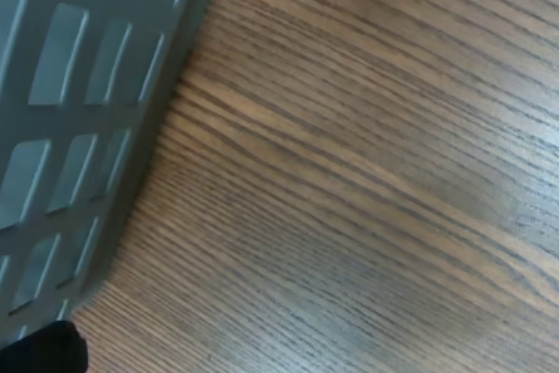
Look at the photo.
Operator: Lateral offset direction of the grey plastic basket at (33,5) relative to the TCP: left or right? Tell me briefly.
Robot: Confirmed: left.
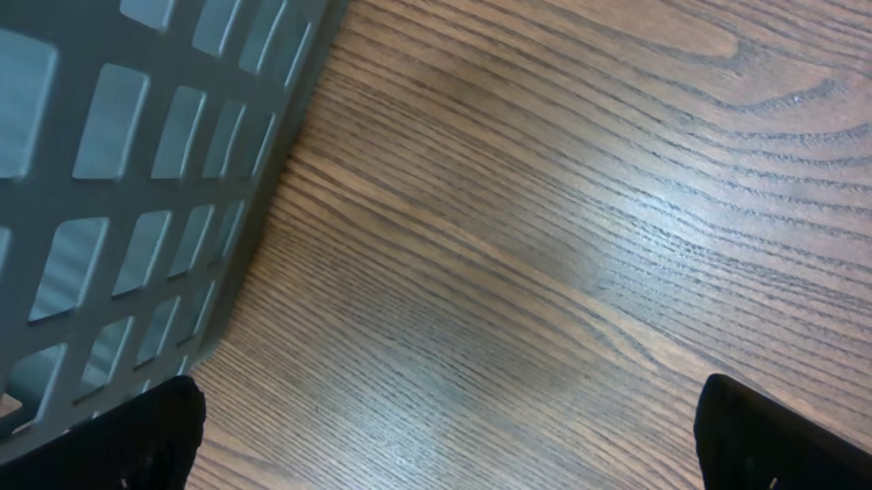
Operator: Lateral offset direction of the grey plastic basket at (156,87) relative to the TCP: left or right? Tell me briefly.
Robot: Confirmed: left.
